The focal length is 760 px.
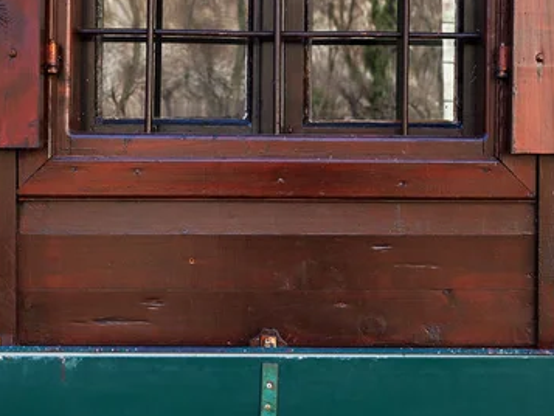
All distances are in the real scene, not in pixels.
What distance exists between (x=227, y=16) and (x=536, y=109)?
0.94 metres

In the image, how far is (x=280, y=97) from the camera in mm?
2202

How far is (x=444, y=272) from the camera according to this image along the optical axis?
2.15m

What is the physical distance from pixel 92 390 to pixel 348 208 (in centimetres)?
84

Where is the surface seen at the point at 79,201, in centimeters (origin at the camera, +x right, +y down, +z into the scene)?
(-55, -2, 214)

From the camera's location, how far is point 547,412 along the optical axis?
2016 millimetres

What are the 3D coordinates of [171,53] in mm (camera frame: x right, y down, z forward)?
(-316, -463, 2257)

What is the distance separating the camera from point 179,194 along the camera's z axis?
83.5 inches

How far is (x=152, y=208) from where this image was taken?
214 cm

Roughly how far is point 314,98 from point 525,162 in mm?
635

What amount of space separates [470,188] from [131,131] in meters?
1.00

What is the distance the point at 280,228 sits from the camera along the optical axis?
7.01 ft

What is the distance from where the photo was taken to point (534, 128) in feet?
6.78

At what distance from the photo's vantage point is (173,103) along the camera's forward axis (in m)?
2.28

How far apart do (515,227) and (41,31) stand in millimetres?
1432

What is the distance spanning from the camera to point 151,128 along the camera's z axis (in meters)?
2.21

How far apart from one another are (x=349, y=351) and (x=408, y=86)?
2.58 feet

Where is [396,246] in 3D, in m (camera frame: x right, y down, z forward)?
(0.34, 0.11, 2.14)
